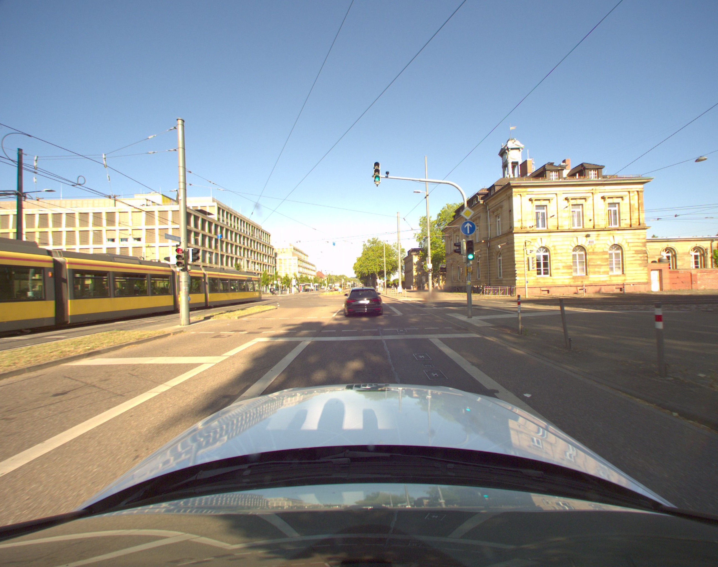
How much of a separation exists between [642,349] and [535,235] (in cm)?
2253

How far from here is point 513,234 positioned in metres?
24.9

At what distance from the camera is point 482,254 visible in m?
30.4

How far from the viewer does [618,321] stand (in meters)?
8.25

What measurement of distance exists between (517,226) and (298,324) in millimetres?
22848

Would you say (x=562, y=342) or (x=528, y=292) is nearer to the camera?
(x=562, y=342)

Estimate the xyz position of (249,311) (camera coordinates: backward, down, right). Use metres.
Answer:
(-16.39, 1.76, -7.00)

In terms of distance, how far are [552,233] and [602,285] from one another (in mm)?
6495

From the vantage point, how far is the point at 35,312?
10.0m

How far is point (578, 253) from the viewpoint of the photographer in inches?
983

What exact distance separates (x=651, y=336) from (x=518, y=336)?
2744mm

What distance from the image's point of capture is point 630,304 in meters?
13.8

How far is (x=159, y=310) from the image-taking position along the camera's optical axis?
16.2 metres

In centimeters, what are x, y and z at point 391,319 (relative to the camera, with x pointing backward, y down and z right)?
(-1154, 159, 119)

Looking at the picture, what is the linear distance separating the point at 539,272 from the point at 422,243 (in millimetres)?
43528

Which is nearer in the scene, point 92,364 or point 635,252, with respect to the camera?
point 92,364

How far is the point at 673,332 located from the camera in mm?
6544

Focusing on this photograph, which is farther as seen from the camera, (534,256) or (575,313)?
(534,256)

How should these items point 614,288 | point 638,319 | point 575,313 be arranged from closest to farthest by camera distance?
point 638,319 < point 575,313 < point 614,288

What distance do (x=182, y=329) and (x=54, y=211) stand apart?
75.8m

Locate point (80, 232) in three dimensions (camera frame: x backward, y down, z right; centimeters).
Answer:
(-5656, -1027, -5965)

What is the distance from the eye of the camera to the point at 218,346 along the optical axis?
6990mm

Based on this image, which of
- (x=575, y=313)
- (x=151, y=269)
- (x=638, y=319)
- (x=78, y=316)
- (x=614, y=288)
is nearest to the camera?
(x=638, y=319)
